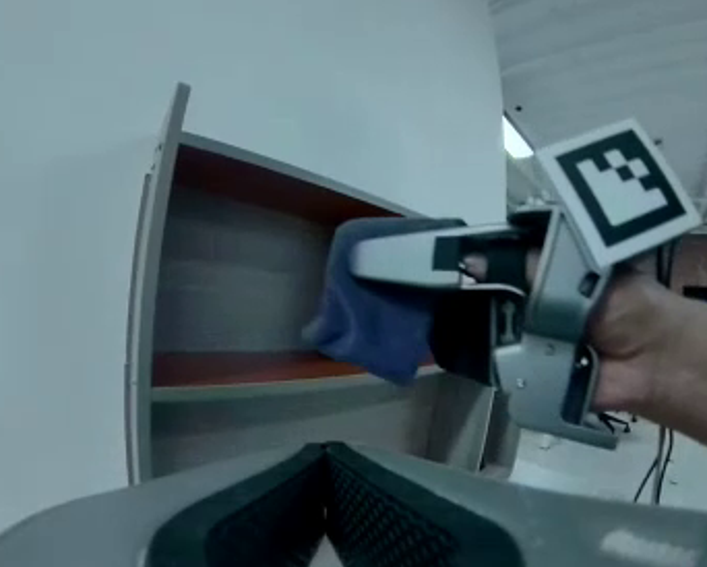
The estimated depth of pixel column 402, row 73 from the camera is 24.6 inches.
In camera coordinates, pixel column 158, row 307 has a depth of 13.1 inches.
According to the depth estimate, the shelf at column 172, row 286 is 13.5 inches from the camera.
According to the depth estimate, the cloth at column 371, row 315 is 7.5 inches from the camera.
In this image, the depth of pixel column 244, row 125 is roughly 15.8 inches.
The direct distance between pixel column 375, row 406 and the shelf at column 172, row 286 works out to 16.8 inches.
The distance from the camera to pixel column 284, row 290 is 17.6 inches.
